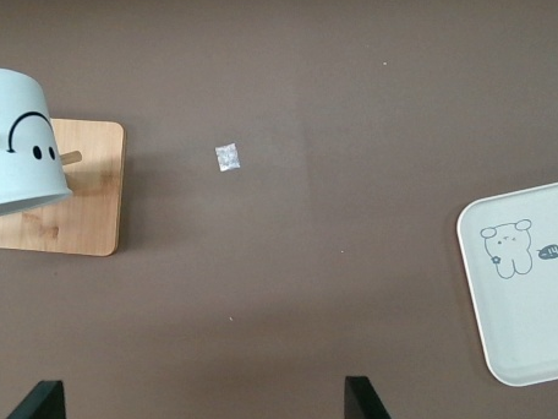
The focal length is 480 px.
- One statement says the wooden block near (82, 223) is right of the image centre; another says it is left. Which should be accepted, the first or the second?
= the second
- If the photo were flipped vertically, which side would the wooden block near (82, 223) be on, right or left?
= left
